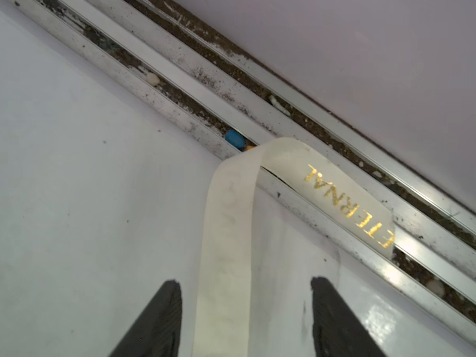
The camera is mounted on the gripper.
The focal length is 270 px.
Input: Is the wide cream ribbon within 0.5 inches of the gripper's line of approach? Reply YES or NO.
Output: NO
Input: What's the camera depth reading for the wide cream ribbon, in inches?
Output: 5.7 inches
